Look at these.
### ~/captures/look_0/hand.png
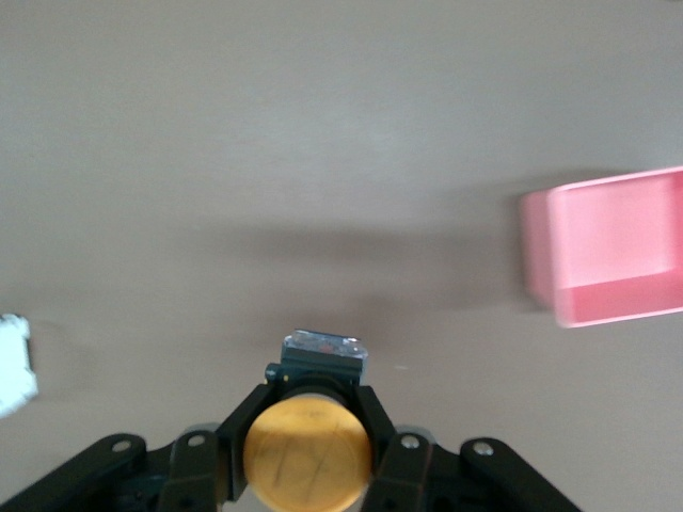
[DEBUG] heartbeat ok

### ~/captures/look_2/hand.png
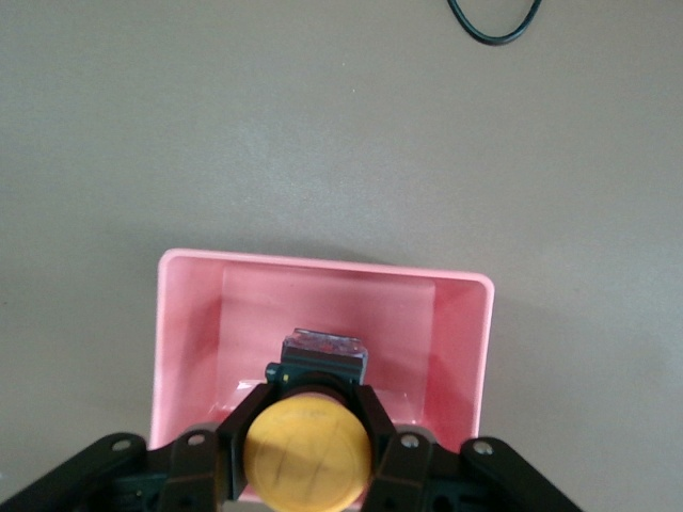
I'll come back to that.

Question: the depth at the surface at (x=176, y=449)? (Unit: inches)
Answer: 4.2 inches

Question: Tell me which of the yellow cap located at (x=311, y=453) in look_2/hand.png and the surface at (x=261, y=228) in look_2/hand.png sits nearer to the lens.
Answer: the yellow cap located at (x=311, y=453) in look_2/hand.png

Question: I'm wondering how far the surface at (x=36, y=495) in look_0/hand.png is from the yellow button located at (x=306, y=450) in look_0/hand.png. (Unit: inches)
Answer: 2.6 inches

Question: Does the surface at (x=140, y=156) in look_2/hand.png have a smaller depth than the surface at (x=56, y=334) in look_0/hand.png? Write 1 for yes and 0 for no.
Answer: 1

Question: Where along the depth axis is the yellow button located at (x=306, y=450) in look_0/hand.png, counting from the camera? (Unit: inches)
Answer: 4.8 inches

